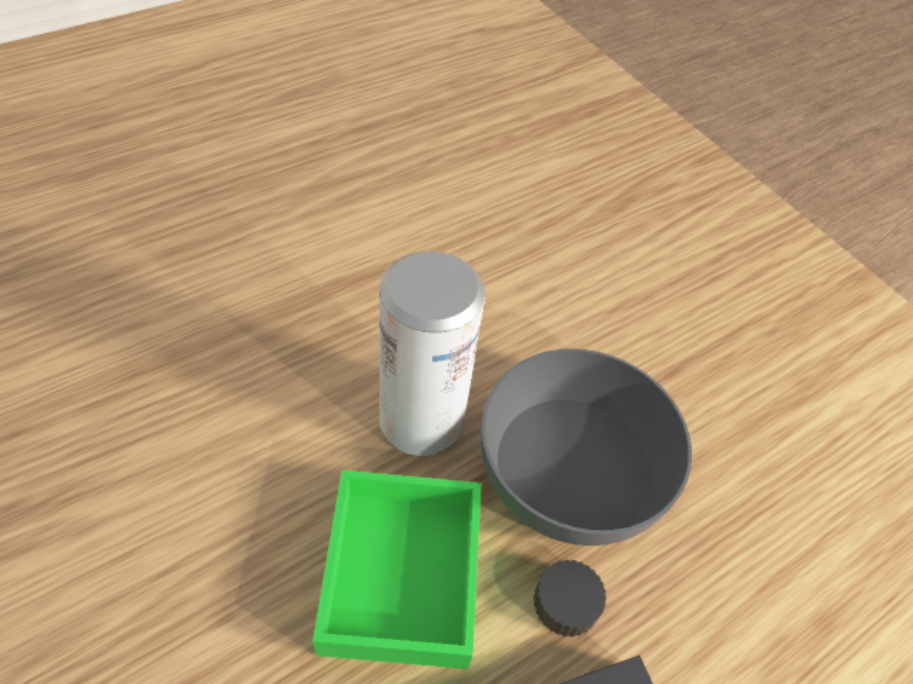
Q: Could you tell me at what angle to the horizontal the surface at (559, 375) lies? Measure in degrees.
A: 72°
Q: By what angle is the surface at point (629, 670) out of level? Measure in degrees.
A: 0°
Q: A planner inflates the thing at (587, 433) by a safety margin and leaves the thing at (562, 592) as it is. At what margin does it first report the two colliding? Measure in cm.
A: 0.9 cm
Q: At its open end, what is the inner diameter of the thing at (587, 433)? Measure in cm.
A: 11.9 cm
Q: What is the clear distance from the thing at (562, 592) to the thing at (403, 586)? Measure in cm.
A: 3.4 cm
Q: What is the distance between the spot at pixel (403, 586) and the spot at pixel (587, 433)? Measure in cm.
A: 15.2 cm
